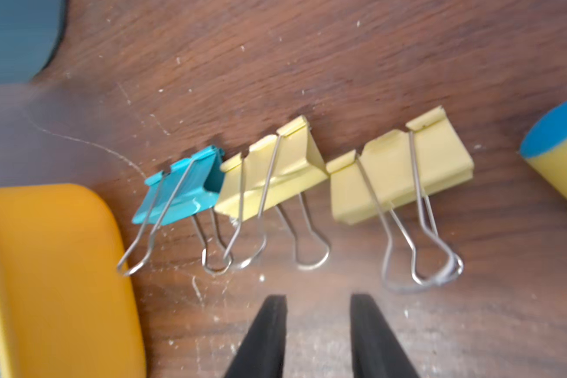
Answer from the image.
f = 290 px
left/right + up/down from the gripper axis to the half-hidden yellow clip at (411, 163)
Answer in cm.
Right 3.6 centimetres, up 3.8 centimetres
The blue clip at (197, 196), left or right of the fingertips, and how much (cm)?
Left 5.1 centimetres
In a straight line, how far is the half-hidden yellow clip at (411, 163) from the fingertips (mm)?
Around 59 millimetres
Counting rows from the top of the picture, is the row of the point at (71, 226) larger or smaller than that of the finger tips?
Smaller
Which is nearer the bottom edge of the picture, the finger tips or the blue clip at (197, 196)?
The finger tips
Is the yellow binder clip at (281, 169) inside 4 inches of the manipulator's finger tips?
Yes
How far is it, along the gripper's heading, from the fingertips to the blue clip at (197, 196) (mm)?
Around 49 millimetres
